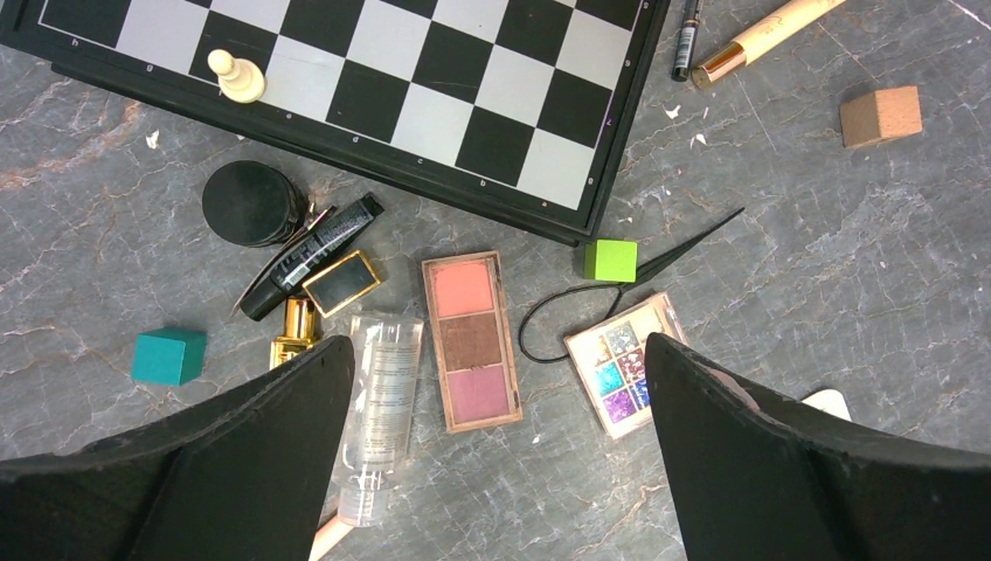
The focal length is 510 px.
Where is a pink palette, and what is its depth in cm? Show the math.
Pixel: (471, 339)
Edges: (459, 256), (484, 427)
Size in the image = sqrt((484 - 459)**2 + (427 - 256)**2) = 173 px
True size ~ 10.6 cm
Distance from the camera = focal length * true size / size in the image = 510 * 10.6 / 173 = 31.2 cm
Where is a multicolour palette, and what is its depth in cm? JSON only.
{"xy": [619, 364], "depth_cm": 31.9}
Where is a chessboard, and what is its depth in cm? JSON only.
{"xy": [387, 82], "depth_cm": 26.7}
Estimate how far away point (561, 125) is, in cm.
27.9
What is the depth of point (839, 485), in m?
0.06
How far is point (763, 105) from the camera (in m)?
0.33
